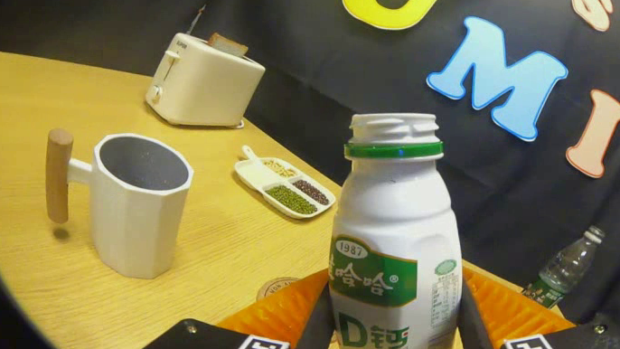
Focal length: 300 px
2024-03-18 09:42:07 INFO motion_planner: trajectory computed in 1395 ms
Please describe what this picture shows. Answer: A white bottle with a green and white label is held by an orange and black gripper above a wooden table, with a mug, a toaster and a divided dish nearby and colourful letters on a dark backdrop.
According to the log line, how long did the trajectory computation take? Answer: The trajectory computation took 1395 ms.
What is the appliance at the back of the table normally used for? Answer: Toasting slices of bread.
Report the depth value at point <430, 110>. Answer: 26.5 inches.
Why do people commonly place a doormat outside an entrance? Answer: People place a doormat there so that visitors can wipe dirt from their shoes before entering.
